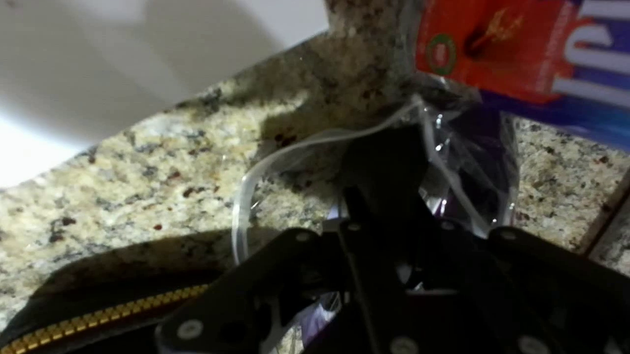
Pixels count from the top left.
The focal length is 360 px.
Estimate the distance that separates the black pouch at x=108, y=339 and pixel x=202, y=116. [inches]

Roughly 3.5 inches in a straight line.

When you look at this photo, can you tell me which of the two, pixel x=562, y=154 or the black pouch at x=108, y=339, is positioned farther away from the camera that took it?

Pixel x=562, y=154 is further away.

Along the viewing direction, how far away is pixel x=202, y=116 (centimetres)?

I'd say 14.6 centimetres.

